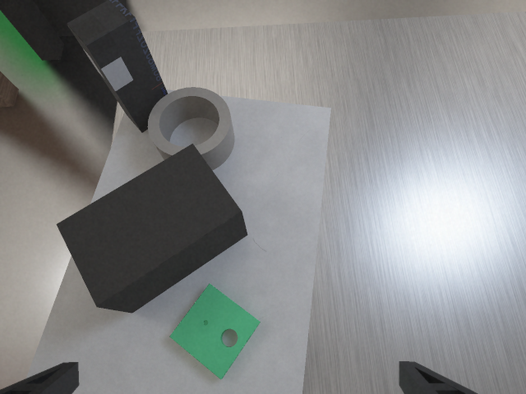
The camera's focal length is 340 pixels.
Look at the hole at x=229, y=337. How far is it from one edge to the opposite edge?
~2 cm
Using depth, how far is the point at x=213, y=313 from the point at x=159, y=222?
~12 cm
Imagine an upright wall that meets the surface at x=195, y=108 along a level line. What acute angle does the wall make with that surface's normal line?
~90°
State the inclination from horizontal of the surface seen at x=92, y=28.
~0°
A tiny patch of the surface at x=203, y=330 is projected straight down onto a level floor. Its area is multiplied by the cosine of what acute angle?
~0°
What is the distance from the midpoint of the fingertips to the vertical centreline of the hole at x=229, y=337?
~4 cm
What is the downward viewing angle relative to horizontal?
~68°
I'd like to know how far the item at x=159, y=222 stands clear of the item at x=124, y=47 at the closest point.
~11 cm
